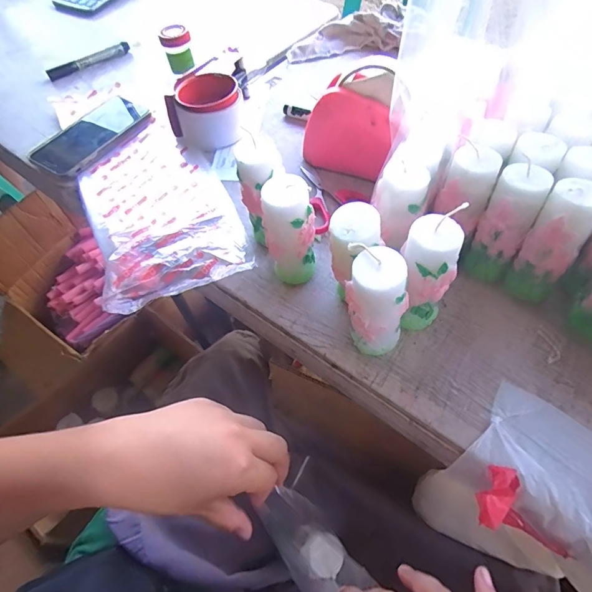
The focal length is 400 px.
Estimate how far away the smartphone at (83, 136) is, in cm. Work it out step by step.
Edges: (44, 169), (139, 105)
True size across the view ≈ 15.3 cm
Size in pixels = √((139 - 44)² + (169 - 105)²) = 115 px
Depth = focal length × true size / size in pixels = 400 × 15.3 / 115 = 53.2 cm
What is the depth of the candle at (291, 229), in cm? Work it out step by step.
Edges: (285, 172), (294, 285)
True size across the view ≈ 10.2 cm
Size in pixels = √((294 - 285)² + (285 - 172)²) = 113 px
Depth = focal length × true size / size in pixels = 400 × 10.2 / 113 = 36.1 cm
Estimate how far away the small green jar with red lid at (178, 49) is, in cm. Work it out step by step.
Edges: (169, 25), (188, 71)
True size across the view ≈ 7.3 cm
Size in pixels = √((188 - 169)² + (71 - 25)²) = 50 px
Depth = focal length × true size / size in pixels = 400 × 7.3 / 50 = 58.4 cm
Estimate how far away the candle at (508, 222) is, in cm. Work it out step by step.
Edges: (534, 164), (476, 278)
True size across the view ≈ 11.2 cm
Size in pixels = √((534 - 476)² + (278 - 164)²) = 128 px
Depth = focal length × true size / size in pixels = 400 × 11.2 / 128 = 35.0 cm
